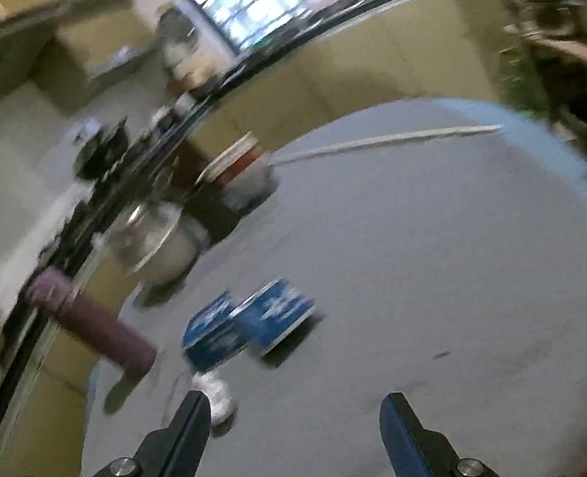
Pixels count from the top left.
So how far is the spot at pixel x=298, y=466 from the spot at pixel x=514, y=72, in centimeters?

~161.8 centimeters

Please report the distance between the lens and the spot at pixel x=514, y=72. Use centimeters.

~118.5 centimeters

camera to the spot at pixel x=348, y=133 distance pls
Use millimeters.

~682 millimeters

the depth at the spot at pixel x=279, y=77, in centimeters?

~150.7 centimeters

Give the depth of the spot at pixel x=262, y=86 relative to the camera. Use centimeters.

~155.1 centimeters

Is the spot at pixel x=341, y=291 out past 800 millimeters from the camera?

no

